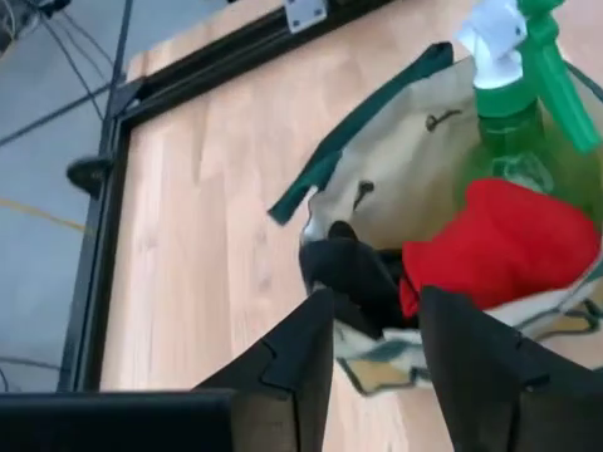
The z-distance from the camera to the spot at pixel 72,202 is 2.275 metres.
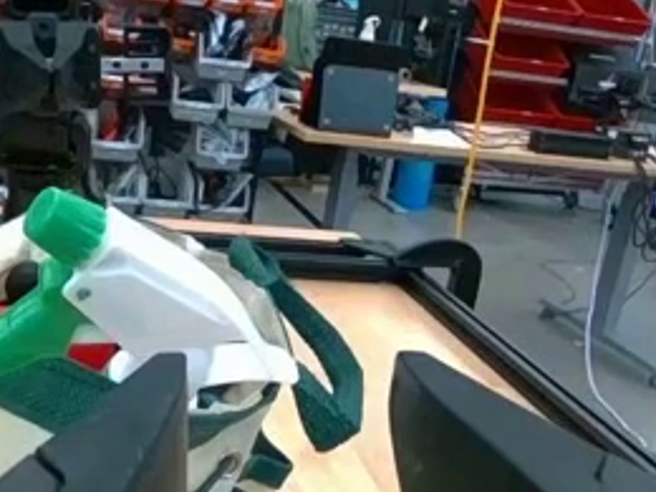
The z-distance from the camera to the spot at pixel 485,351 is 0.689 metres.
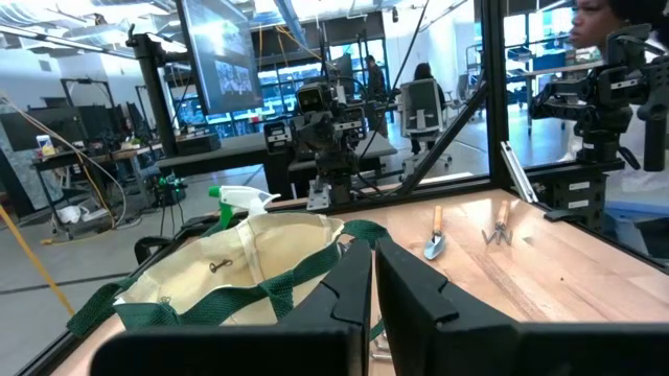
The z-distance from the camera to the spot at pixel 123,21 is 4.265 metres.
